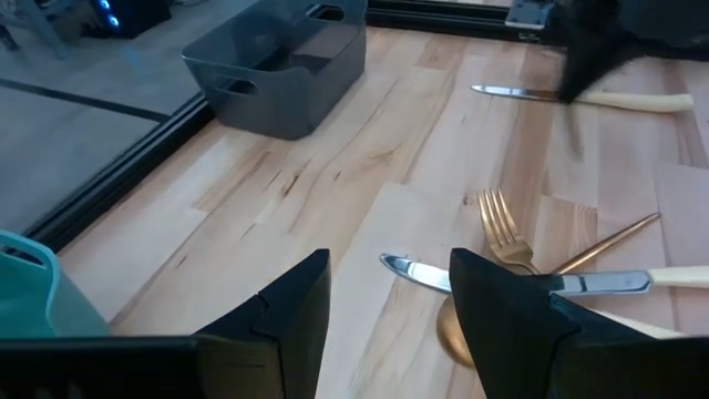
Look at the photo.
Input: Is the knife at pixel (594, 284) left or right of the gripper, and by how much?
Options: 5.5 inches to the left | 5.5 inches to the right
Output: 5.5 inches to the right
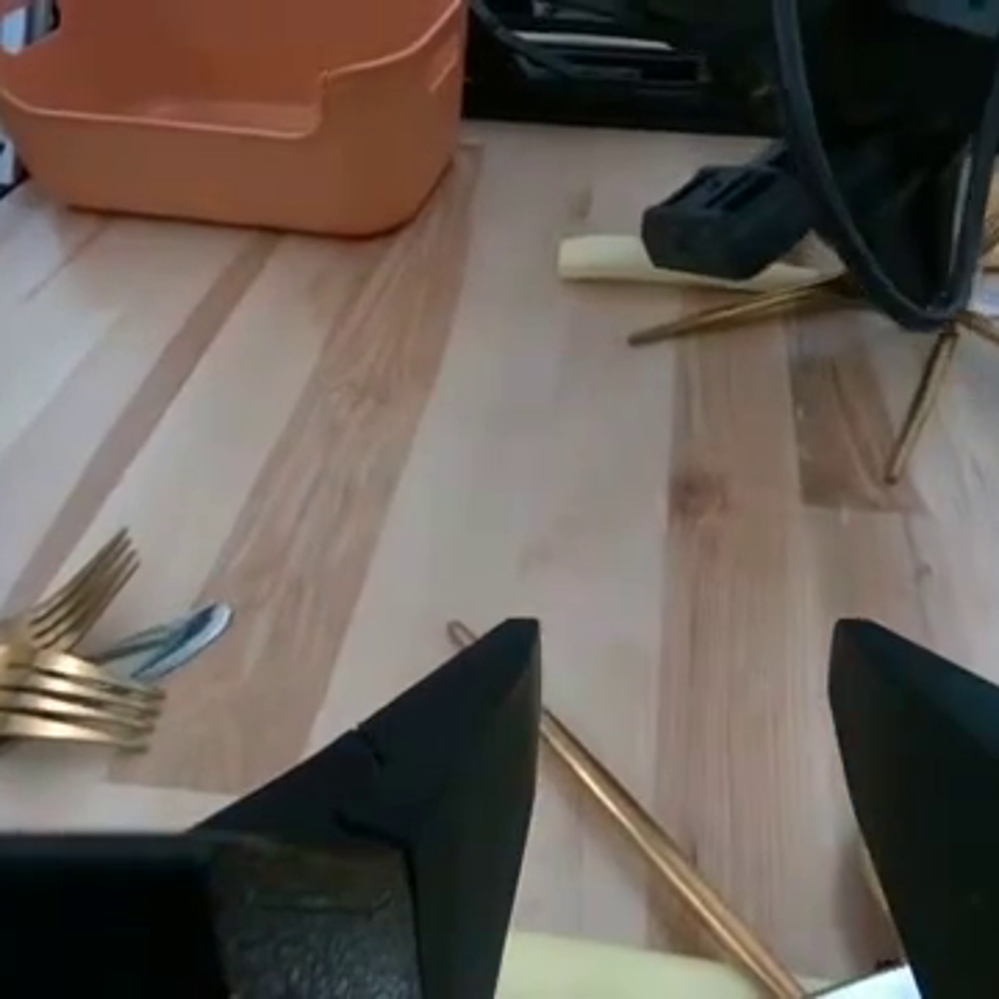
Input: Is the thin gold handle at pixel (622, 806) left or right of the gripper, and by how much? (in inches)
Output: 0.3 inches to the left
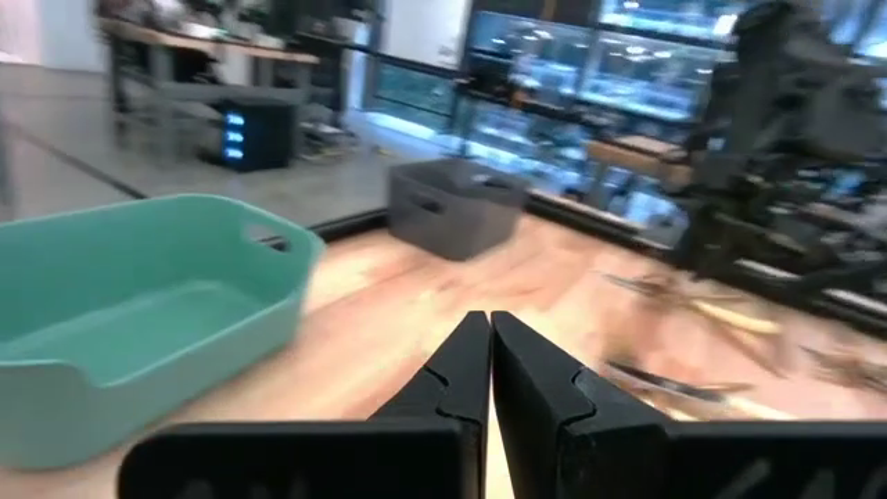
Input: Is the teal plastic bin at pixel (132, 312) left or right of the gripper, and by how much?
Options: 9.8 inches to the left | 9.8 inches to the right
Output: 9.8 inches to the left
